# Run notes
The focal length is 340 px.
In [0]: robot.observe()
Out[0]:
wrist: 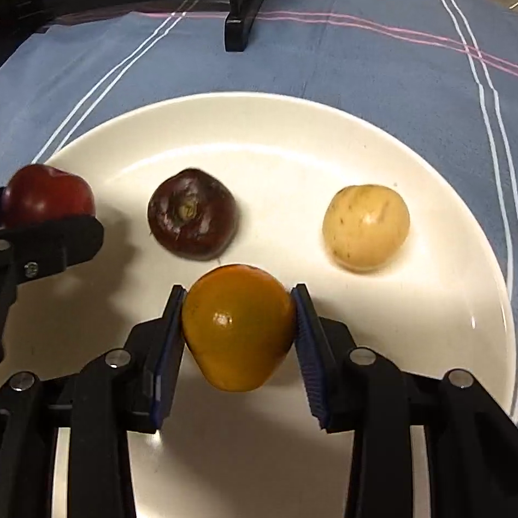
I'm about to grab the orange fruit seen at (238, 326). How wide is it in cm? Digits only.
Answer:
3.7
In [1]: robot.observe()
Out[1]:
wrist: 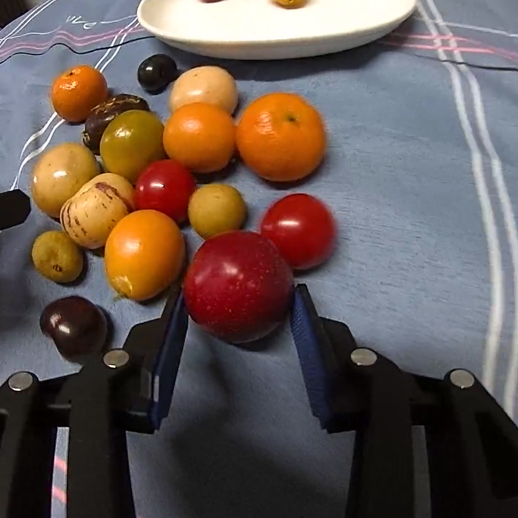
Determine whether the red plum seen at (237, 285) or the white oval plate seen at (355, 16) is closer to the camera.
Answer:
red plum
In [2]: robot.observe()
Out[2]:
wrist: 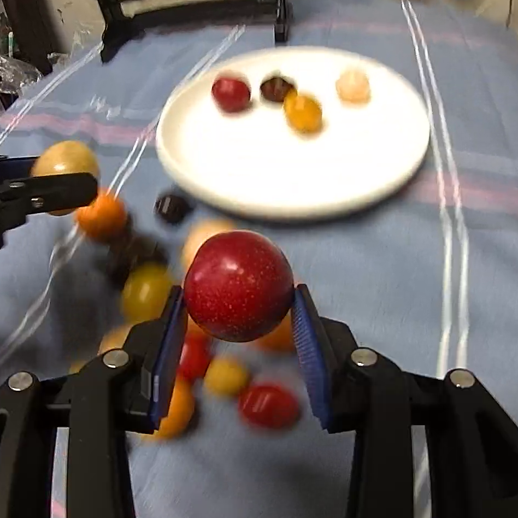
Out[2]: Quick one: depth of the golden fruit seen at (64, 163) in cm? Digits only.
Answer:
16.5
